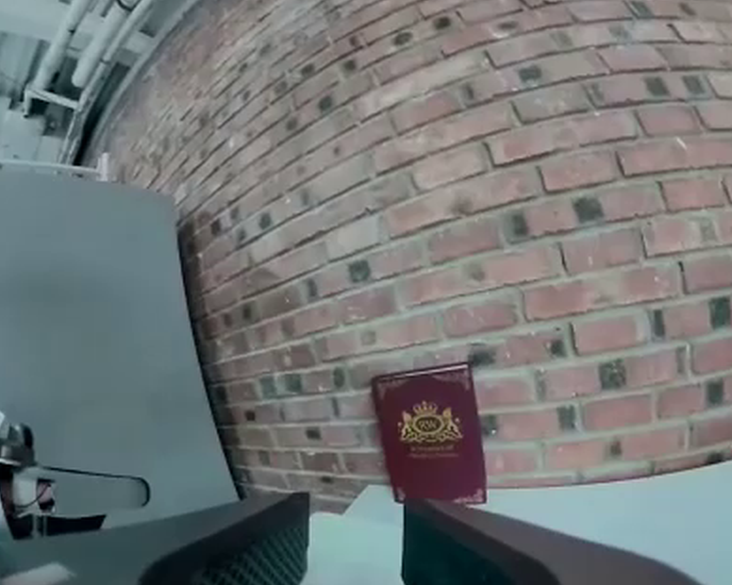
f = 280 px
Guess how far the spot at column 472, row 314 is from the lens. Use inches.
16.0 inches.
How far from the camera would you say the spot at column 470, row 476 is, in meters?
0.344 meters.
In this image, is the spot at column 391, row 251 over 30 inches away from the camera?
No.
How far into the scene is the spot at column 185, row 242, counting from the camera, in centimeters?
72.4 centimeters.
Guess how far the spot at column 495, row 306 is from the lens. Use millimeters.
394 millimeters.
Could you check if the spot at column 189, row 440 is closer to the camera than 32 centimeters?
No.
